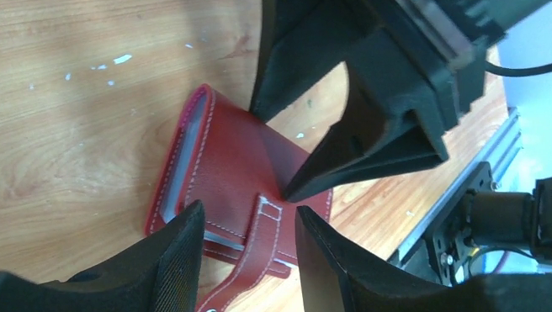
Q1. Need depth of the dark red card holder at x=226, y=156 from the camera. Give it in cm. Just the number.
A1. 17.3

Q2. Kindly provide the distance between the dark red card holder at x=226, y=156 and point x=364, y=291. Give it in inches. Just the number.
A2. 4.6

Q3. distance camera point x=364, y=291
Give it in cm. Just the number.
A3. 6.6

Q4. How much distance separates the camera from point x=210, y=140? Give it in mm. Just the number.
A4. 165

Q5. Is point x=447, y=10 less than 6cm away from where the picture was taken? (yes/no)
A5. No.

